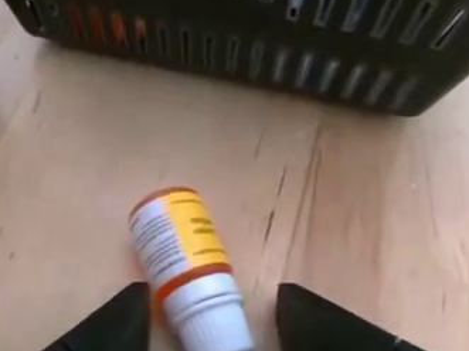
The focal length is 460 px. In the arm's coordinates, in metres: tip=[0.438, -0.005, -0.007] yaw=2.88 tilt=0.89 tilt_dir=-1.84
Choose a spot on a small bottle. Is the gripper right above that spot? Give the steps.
Small bottle: pixel (180, 251)
Spot straight below the gripper: (216, 307)
Error right in the image: about -0.008 m
Error up in the image: about 0.008 m
Image right, in the arm's axes = (cos(yaw), sin(yaw)) = (cos(2.88), sin(2.88)) = (-0.966, 0.259)
Image up, in the arm's axes = (-sin(yaw), cos(yaw)) = (-0.259, -0.966)
Move = error right * image right + error up * image up = -0.008 * (-0.966, 0.259) + 0.008 * (-0.259, -0.966) = (0.006, -0.010) m
New position = tip + move = (0.438, -0.005) + (0.006, -0.010) = (0.444, -0.015) m
Length of the move = sqrt(0.006^2 + (-0.010)^2) = 0.012 m
Lined up (within 0.02 m)? 0.012 < 0.02, so yes
